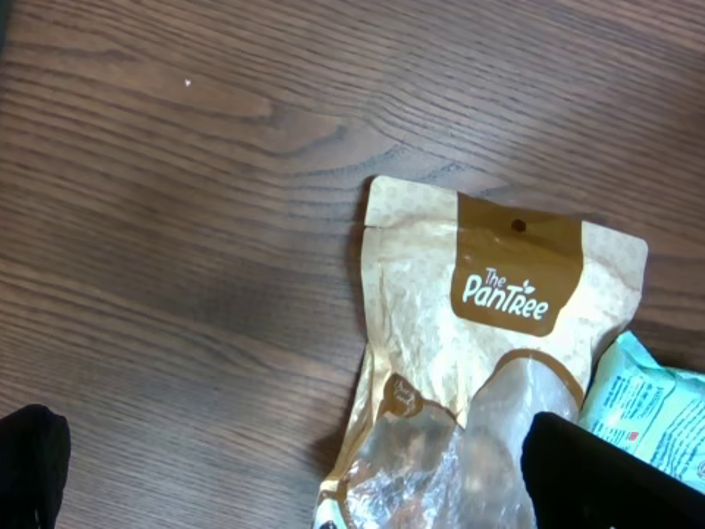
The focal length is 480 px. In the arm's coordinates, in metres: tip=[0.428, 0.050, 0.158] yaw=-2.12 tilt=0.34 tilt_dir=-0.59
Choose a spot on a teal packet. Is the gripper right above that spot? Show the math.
Teal packet: pixel (671, 413)
Going straight down, the gripper lands at: (284, 293)
Offset right in the picture ≈ 0.197 m
Offset up in the picture ≈ -0.055 m
Picture right, in the arm's axes = (cos(yaw), sin(yaw)) = (cos(-2.12), sin(-2.12)) = (-0.522, -0.853)
Picture up, in the arm's axes = (-sin(yaw), cos(yaw)) = (0.853, -0.522)
Move = offset right · picture right + offset up · picture up = 0.197 · (-0.522, -0.853) + (-0.055) · (0.853, -0.522) = (-0.150, -0.139) m
Target = tip + move = (0.428, 0.050) + (-0.150, -0.139) = (0.278, -0.089) m
Distance to move = √((-0.150)² + (-0.139)²) = 0.205 m
Lined up (within 0.02 m)? 0.205 ≥ 0.02, so no
